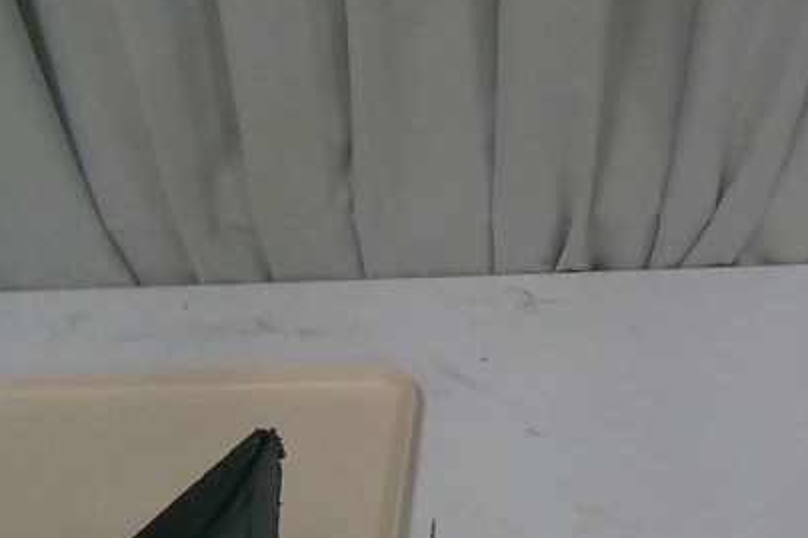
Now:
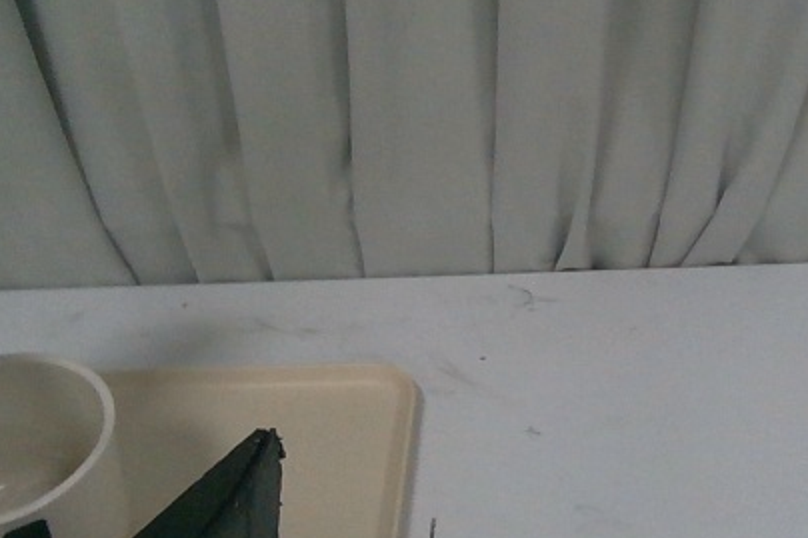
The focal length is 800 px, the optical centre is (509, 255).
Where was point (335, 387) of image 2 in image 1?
[335, 388]
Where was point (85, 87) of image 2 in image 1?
[85, 88]
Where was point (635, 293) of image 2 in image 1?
[634, 294]
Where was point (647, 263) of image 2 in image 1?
[646, 264]
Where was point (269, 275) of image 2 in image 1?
[269, 276]
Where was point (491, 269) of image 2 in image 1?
[491, 270]
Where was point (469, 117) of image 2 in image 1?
[469, 118]
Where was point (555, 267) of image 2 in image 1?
[555, 268]
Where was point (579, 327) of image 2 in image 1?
[579, 328]
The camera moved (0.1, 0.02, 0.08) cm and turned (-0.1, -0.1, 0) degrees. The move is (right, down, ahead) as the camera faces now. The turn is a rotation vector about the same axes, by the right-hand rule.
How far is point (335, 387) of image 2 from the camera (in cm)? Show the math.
In image 1: (335, 388)
Lens distortion: small
With the camera's turn undone = (335, 388) rotated by (0.1, 0.1, 0) degrees = (337, 387)
Shift in x = 337 − 335 = 2 px, too small to triangulate
Estimated depth ≈ 50.6 cm
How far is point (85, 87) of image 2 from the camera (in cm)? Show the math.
In image 1: (85, 88)
Lens distortion: small
With the camera's turn undone = (85, 88) rotated by (0.1, 0.1, 0) degrees = (87, 87)
Shift in x = 87 − 85 = 2 px, too small to triangulate
Estimated depth ≈ 50.6 cm
